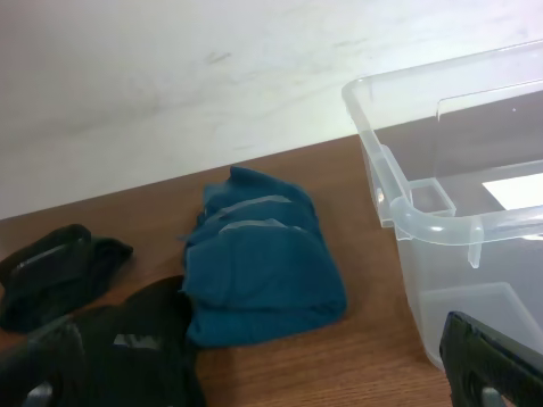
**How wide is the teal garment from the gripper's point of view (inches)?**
4.7 inches

